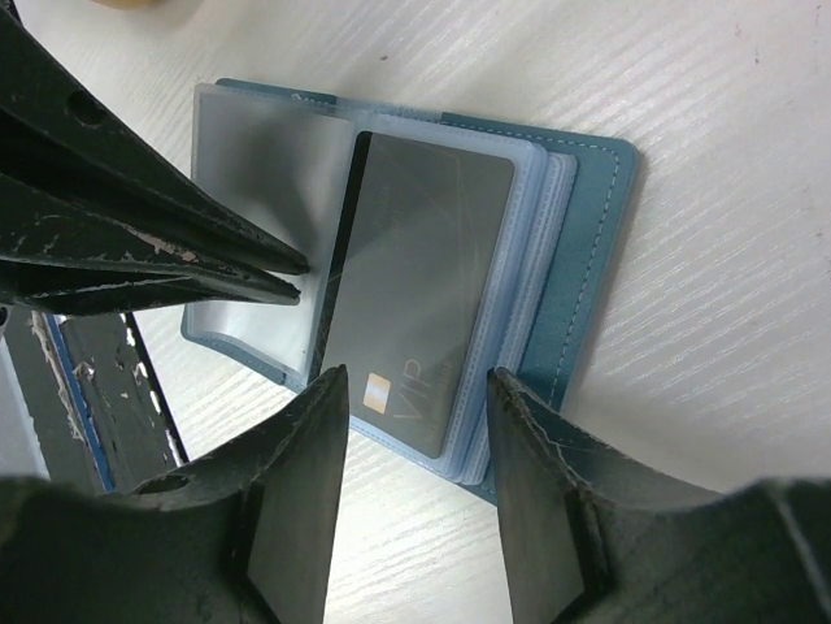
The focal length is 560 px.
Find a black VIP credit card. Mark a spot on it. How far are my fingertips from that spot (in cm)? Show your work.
Where the fingertips would meet: pixel (415, 377), depth: about 15.0 cm
Black VIP credit card: pixel (426, 198), depth: about 15.7 cm
Forward = object depth - fingertip depth = 15.7 - 15.0 = 0.7 cm
Right of the fingertips: about 0.3 cm
Down from the fingertips: about -4.9 cm
Straight-line distance = sqrt(forward^2 + right^2 + down^2) = sqrt(0.7^2 + 0.3^2 + (-4.9)^2) = 5.0 cm
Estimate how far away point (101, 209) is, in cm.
14.5
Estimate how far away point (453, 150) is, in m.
0.15
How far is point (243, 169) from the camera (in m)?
0.20
